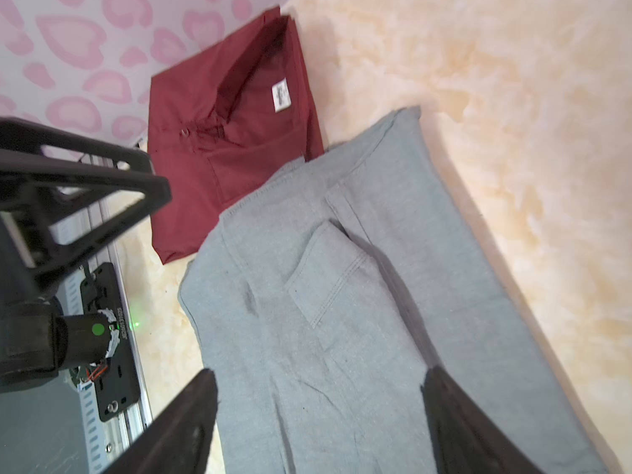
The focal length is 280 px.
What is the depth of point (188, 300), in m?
0.346
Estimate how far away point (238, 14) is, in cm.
45.3
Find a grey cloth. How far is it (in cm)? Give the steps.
Pixel: (340, 287)
Endpoints: (220, 435), (502, 288)
Size in the image = √((502 − 220)² + (435 − 288)²) = 318 px
Physical size ≈ 32.1 cm
Depth = focal length × physical size / size in the image = 280 × 32.1 / 318 = 28.3 cm
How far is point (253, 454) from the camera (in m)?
0.295
